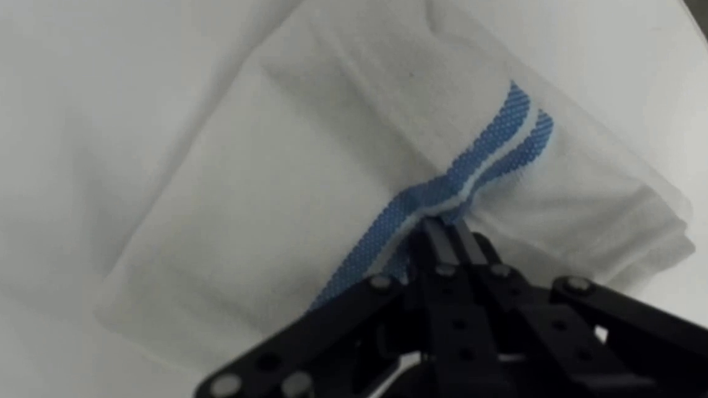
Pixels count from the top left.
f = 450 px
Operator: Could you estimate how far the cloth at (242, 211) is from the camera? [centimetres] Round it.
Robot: 17 cm
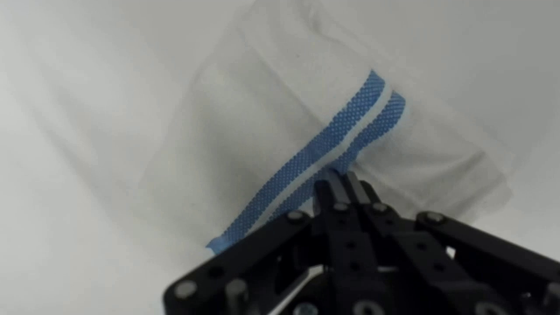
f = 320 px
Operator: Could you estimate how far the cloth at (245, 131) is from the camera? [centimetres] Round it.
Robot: 17 cm
